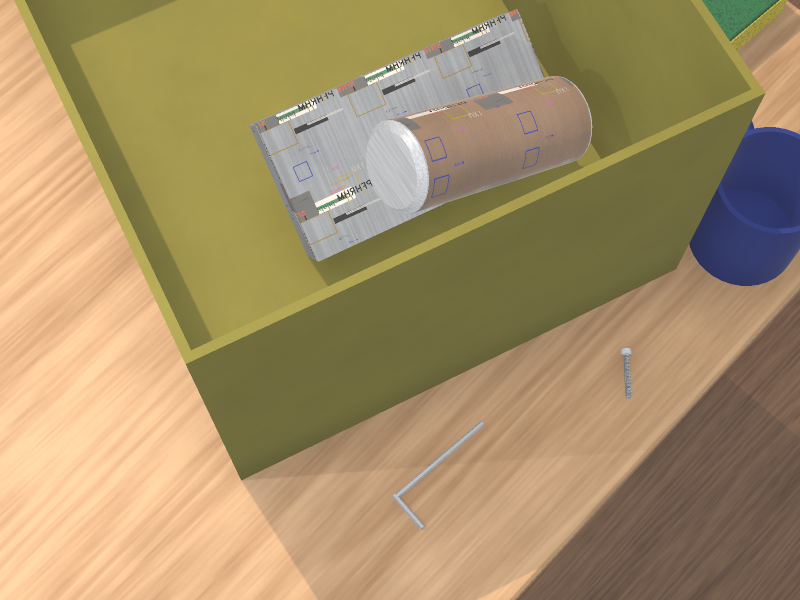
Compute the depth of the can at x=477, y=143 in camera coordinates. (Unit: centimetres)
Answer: 73.3
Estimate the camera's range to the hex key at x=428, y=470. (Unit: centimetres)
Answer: 79.1
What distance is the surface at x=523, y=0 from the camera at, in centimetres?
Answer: 86.9
